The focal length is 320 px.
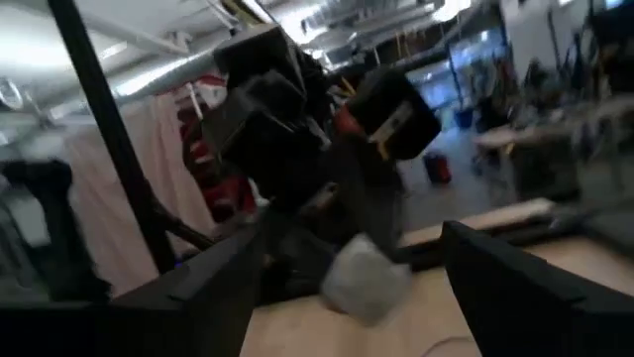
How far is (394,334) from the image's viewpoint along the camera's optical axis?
41.9cm

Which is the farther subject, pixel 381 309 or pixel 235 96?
pixel 235 96

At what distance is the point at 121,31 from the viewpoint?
3.180 meters

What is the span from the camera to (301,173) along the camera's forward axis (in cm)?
21.4

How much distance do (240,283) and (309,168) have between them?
0.138 metres

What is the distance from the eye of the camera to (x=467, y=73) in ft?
13.473

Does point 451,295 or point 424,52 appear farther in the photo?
point 424,52

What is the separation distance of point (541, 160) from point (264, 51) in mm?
2793

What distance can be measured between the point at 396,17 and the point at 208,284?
16.308ft

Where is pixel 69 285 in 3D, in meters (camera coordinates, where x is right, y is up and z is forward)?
(-0.530, -0.223, 0.664)

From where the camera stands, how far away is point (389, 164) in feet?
0.644

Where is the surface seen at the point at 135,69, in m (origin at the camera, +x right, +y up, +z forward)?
(-2.322, 1.366, 3.945)

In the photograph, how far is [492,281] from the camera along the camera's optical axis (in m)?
0.076

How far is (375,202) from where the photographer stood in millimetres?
182

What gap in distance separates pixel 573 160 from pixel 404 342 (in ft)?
9.171

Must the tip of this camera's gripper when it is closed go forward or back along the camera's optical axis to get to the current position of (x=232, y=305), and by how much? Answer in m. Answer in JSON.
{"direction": "back", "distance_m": 0.032}

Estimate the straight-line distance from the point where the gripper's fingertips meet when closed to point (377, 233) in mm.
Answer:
64

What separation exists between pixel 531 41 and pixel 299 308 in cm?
438.5

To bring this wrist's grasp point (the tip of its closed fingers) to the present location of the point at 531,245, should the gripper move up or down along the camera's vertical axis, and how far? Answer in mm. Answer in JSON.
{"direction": "down", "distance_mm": 93}

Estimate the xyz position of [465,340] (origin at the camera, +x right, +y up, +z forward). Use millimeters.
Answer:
(171, -191, 374)

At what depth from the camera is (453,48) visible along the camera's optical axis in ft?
14.386

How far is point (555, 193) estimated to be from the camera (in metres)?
2.463

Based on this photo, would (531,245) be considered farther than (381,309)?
Yes

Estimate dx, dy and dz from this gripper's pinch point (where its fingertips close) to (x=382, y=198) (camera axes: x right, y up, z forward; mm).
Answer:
(25, 7, 73)

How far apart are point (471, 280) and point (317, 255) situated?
4.65 inches

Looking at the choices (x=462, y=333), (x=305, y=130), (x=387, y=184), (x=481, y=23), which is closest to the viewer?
(x=387, y=184)

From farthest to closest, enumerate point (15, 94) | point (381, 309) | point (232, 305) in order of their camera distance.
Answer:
point (15, 94) → point (381, 309) → point (232, 305)
